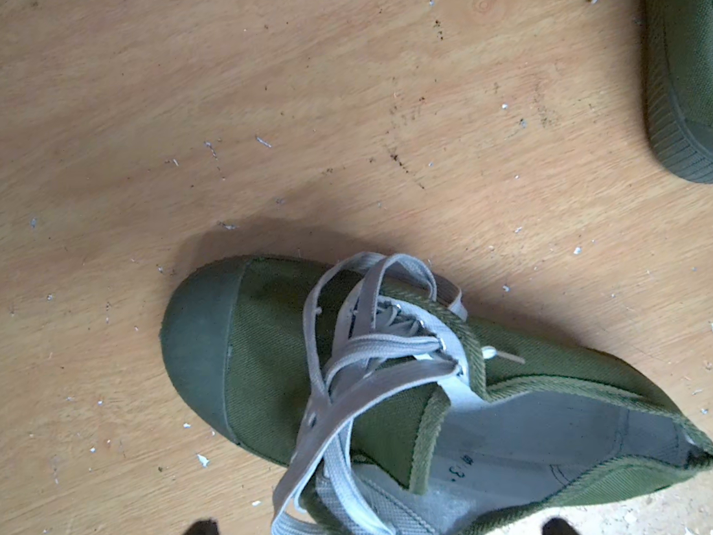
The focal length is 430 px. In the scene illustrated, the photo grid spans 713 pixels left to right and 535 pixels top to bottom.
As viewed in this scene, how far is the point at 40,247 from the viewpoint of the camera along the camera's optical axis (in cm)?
25.4

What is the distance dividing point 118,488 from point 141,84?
8.57 inches

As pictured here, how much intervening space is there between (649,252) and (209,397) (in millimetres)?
257

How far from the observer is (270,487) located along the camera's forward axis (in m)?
0.244

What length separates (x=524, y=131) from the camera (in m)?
0.258

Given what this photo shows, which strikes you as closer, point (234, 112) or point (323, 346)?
point (323, 346)

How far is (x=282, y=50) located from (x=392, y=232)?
119 millimetres

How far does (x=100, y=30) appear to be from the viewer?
0.862 feet

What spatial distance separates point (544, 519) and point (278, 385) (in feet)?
0.569

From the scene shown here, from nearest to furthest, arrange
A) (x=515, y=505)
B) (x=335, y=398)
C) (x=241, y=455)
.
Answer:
(x=335, y=398)
(x=515, y=505)
(x=241, y=455)

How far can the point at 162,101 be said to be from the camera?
0.260 metres

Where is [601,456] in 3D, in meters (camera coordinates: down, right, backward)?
(0.089, 0.124, -0.211)

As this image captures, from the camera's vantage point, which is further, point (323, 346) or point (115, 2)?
point (115, 2)

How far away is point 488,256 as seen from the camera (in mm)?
253

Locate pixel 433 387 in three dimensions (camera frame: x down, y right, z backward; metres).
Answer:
(0.043, 0.030, -0.163)

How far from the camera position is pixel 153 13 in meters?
0.263

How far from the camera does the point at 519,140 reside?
0.846 ft
